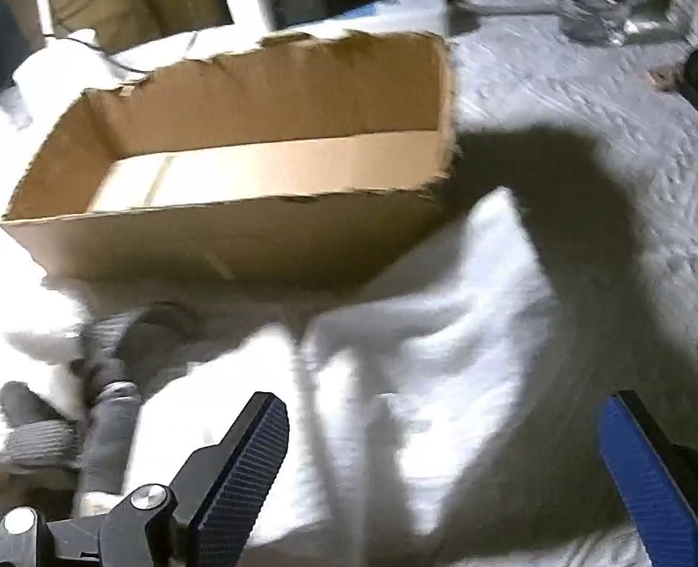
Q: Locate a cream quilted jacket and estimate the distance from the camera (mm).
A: can't see any cream quilted jacket
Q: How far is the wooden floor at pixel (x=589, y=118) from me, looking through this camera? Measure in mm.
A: wooden floor not visible
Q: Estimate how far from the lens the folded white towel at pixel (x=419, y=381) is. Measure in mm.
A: around 194 mm
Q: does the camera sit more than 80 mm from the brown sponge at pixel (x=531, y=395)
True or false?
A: not in the image
